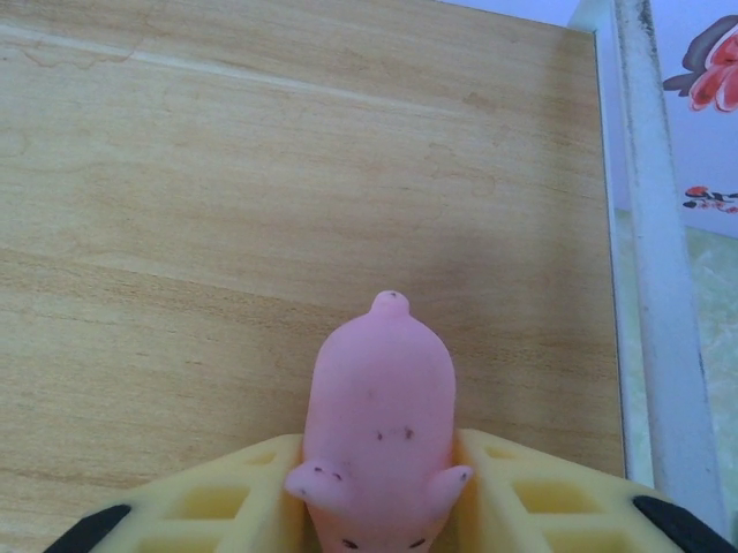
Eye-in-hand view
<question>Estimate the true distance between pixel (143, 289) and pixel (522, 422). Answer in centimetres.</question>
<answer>~9.6 cm</answer>
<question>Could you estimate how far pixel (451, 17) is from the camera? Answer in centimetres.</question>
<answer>~15.8 cm</answer>
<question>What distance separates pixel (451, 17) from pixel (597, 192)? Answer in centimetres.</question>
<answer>~8.1 cm</answer>
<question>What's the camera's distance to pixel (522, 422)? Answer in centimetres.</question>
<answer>~10.5 cm</answer>
